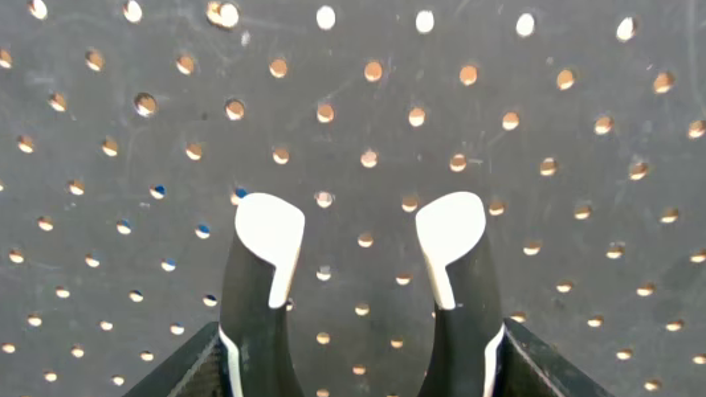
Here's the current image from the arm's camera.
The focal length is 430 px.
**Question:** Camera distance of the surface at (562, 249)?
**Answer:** Looks like 134 mm.

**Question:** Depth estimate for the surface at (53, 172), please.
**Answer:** 133 mm, roughly.

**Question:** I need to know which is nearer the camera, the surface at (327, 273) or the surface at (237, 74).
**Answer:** The surface at (237, 74) is the nearer one.

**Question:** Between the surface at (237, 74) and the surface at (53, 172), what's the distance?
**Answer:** Approximately 69 mm.

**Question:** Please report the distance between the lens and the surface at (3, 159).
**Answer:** It's roughly 132 mm from the lens.

